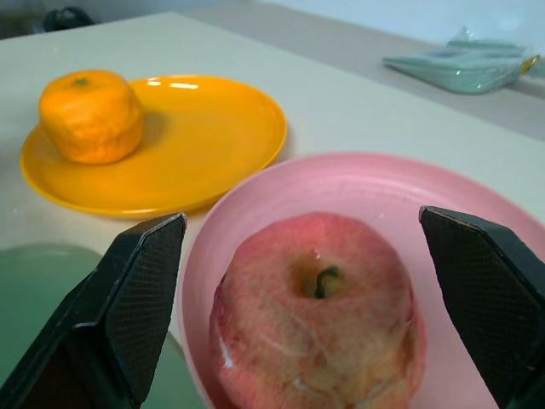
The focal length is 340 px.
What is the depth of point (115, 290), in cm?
6.1
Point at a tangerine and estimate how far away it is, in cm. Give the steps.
Location: (91, 115)
Edges: (91, 71), (91, 164)
Apparent span = 164 - 71 = 93 px
Physical span: about 6.5 cm
Distance = focal length * physical span / apparent span = 340 * 6.5 / 93 = 23.8 cm
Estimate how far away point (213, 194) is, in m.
0.21
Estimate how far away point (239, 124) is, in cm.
29.7
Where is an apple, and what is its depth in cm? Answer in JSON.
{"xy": [318, 336], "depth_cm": 9.7}
